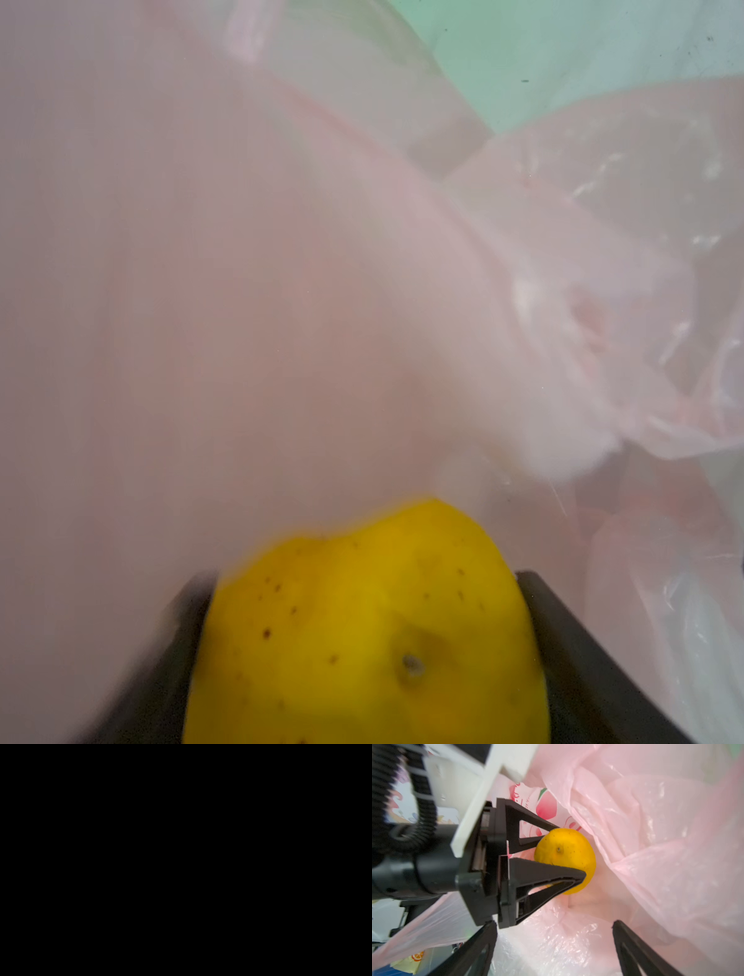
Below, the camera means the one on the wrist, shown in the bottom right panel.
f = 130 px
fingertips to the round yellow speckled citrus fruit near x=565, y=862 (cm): 1 right, 2 up and 5 forward
